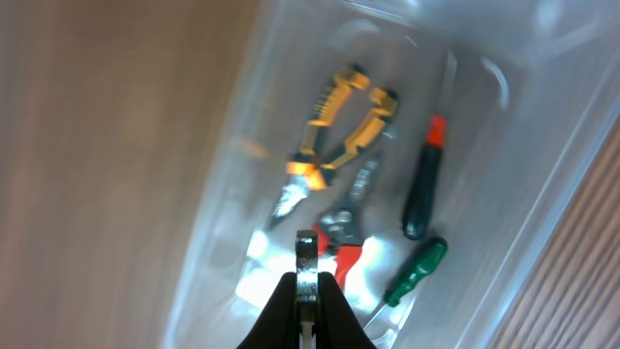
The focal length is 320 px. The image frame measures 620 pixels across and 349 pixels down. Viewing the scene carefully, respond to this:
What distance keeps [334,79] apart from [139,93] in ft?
0.66

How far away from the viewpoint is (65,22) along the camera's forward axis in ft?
1.08

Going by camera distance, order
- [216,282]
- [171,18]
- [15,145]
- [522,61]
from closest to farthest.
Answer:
[522,61] → [171,18] → [216,282] → [15,145]

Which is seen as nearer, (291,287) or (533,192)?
(291,287)

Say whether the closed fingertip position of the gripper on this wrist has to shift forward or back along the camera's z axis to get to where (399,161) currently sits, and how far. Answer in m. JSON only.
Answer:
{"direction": "forward", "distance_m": 0.173}

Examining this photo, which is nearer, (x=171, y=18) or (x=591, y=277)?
(x=591, y=277)

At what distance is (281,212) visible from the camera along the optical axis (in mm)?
299

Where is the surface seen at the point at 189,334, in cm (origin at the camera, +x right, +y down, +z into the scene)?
(-13.5, 17.7, 34.7)

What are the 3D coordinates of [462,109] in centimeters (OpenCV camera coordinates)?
(12.2, -5.3, 25.2)

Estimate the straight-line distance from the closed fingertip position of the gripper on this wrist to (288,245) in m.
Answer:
0.21

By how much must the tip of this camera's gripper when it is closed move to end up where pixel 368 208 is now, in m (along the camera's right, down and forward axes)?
(0.052, -0.004, 0.185)

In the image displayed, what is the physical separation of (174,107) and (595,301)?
0.41 m

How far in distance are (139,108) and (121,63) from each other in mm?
49

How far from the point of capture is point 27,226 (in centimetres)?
38.1

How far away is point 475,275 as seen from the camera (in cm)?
26.8

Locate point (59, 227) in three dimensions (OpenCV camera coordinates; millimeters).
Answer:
(-298, 62, 369)

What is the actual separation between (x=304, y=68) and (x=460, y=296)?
0.24 metres

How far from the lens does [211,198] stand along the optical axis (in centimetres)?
31.6

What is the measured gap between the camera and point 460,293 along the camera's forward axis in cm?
27.3

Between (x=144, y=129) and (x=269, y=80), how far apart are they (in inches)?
5.68

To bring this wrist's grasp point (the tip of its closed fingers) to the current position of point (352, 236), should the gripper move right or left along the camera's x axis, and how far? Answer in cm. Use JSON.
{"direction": "right", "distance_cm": 3.9}

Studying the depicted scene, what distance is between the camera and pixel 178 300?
34.3cm

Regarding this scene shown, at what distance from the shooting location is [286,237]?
30.1 centimetres

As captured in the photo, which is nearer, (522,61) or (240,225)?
(522,61)

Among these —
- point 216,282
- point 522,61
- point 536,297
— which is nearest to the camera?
point 522,61

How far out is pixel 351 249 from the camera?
0.944 feet

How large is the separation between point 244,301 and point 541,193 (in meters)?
0.29
